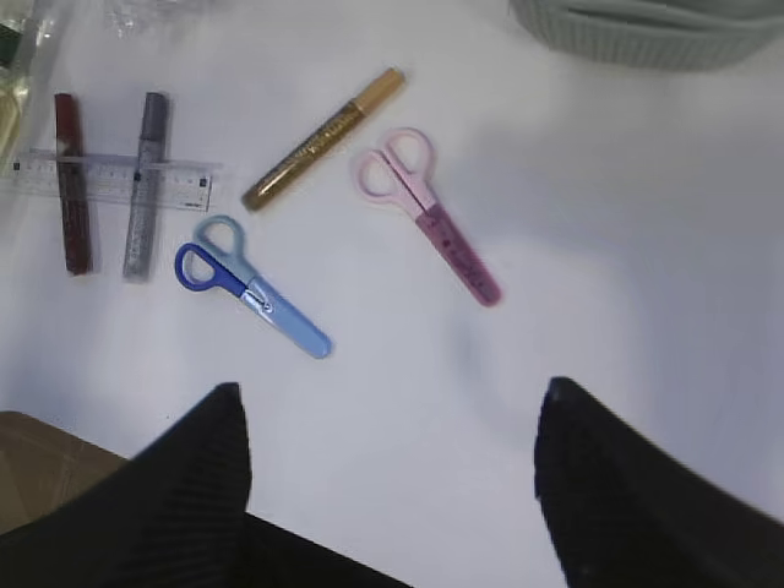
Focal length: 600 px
Is the gripper lined up with the pink scissors @ (409, 192) to within 0.79 in? (Y/N)
N

Would you say the blue scissors @ (235, 275) is less than 4.8 in from the gripper's fingertips? (Y/N)
N

From the fingertips, how far forward (along the gripper axis) is the pink scissors @ (409, 192), in inches? Number only.
10.2

